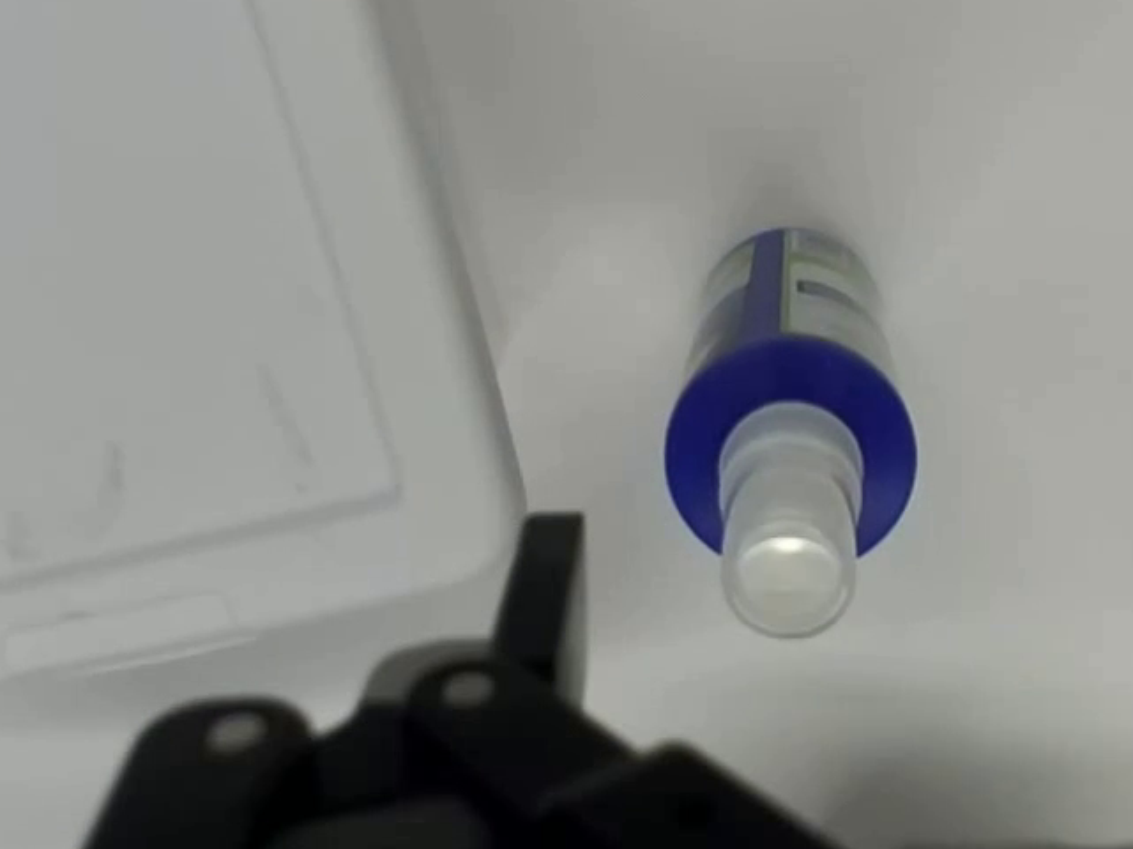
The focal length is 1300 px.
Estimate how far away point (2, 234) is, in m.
0.281
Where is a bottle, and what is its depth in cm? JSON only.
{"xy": [792, 432], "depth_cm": 24.2}
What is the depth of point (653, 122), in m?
0.377
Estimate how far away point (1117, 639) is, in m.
0.420
